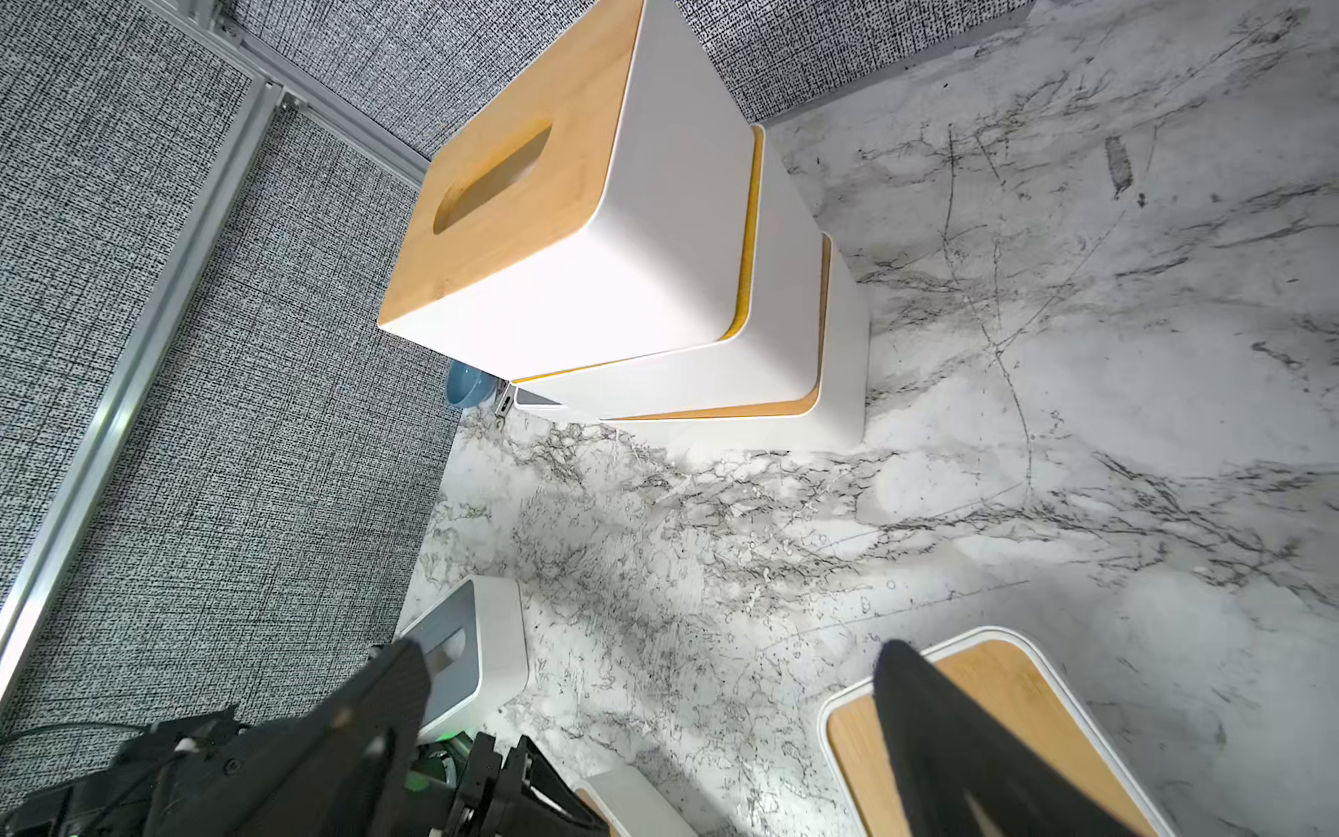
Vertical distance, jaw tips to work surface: 286 mm
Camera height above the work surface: 368 mm
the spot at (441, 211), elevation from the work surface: 285 mm
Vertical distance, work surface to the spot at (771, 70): 44 mm
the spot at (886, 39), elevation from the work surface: 20 mm
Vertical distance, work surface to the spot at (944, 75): 0 mm
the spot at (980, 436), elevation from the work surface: 0 mm
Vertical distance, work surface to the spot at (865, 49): 20 mm
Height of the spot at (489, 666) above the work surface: 52 mm
